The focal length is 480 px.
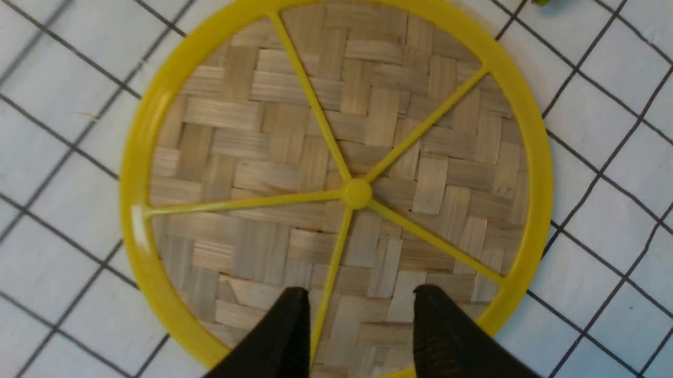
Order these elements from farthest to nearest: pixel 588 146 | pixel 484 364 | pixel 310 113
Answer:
pixel 588 146 > pixel 310 113 > pixel 484 364

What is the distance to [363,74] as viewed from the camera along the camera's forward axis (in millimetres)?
230

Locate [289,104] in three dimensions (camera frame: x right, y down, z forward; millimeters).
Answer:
(-27, -45, 227)

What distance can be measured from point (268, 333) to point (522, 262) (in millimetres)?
187

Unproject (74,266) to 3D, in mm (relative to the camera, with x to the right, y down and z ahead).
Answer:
(-134, 34, 236)

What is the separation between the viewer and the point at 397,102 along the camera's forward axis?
0.23 m

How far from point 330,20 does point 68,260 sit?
174 mm

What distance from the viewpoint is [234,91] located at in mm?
227

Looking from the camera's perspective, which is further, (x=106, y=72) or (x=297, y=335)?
(x=106, y=72)

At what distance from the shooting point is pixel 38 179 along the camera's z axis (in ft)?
0.77

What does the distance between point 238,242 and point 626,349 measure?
22.7cm

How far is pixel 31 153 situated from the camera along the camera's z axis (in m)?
0.23

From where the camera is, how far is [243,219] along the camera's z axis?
22.4 cm

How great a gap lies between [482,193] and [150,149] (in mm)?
163

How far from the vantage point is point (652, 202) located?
27.4 cm

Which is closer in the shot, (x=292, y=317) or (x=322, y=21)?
(x=292, y=317)

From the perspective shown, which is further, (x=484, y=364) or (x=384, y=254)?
(x=384, y=254)

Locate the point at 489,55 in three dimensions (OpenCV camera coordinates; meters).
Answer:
(0.073, -0.073, 0.246)

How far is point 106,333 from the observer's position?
0.24 m

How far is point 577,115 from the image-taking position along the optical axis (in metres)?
0.27

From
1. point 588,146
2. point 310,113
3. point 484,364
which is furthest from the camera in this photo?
point 588,146

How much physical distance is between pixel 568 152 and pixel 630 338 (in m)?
0.11

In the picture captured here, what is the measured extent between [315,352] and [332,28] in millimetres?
157
